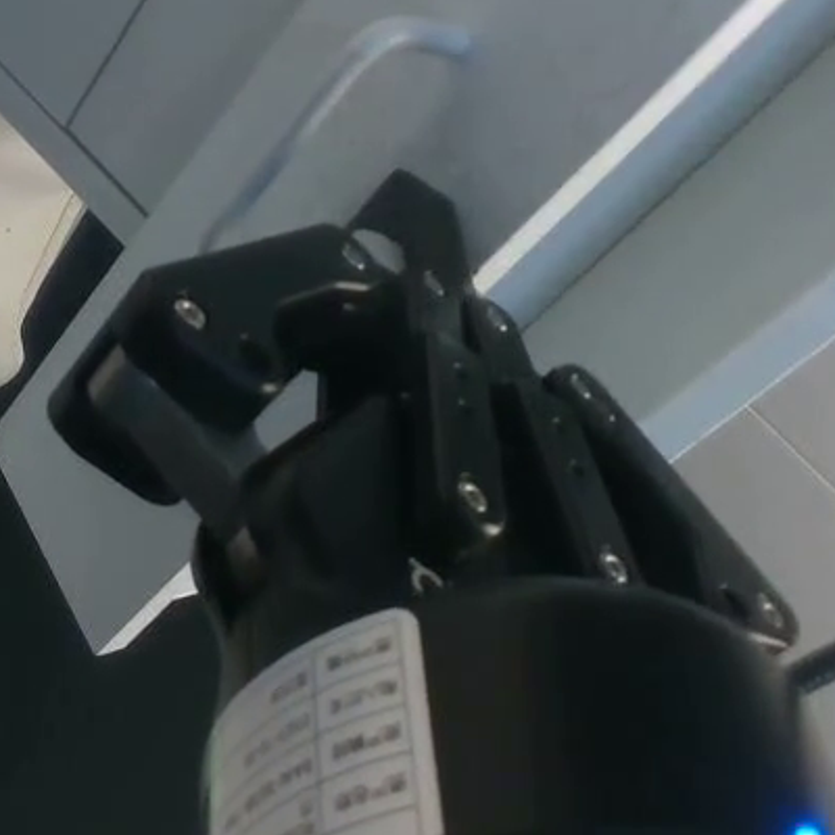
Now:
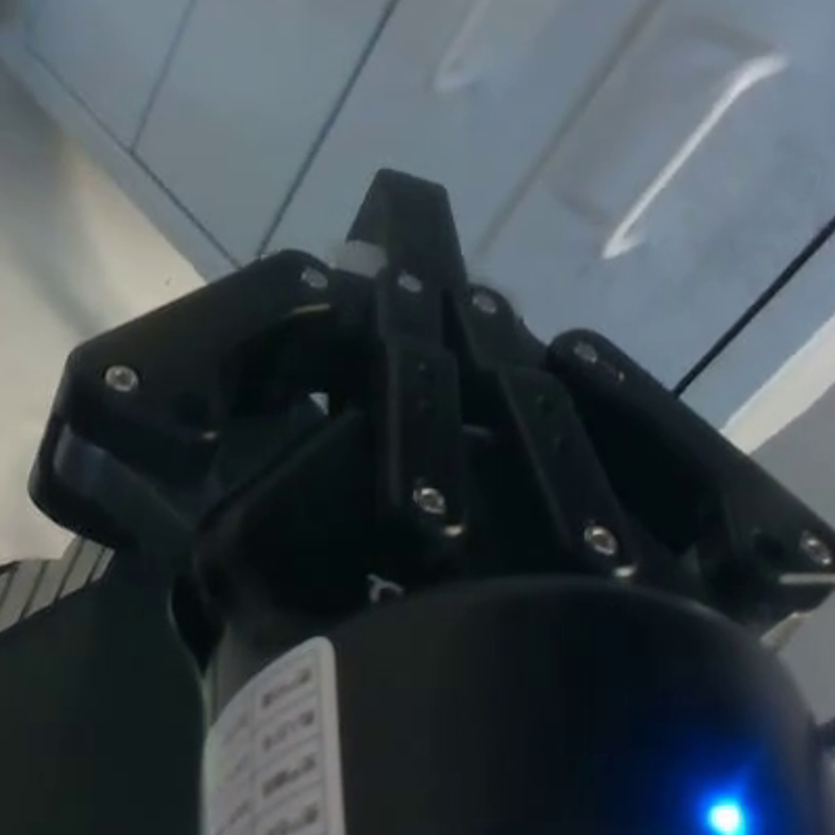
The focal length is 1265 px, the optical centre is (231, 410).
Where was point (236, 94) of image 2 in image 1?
[197, 81]
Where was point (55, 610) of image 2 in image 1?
out of view
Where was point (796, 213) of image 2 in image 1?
[788, 250]
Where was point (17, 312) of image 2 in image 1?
out of view
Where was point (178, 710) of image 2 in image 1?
out of view
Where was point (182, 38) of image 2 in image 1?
[136, 16]
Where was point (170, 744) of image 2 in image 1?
out of view
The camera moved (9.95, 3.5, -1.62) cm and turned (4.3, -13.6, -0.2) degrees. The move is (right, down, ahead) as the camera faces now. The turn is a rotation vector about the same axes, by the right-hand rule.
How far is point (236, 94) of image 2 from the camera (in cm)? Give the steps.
Same point in image 1: (197, 81)
Lens distortion: small
With the camera's turn undone = (197, 81) rotated by (-4.3, 13.6, 0.2) degrees = (500, 175)
Disparity in x = 500 - 236 = 264 px
Pixels from centre = 500 - 231 = 269 px
Depth = (focal length · move right - pixels from centre · move ahead) / disparity = (1265 · 9.95 - 269 · (-1.62)) / 264 = (12586.75 - (-435.78)) / 264 = 13022.53 / 264 = 49.3 cm
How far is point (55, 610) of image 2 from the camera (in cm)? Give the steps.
Same point in image 1: out of view, so can't triangulate
Depth ≈ 122.7 cm
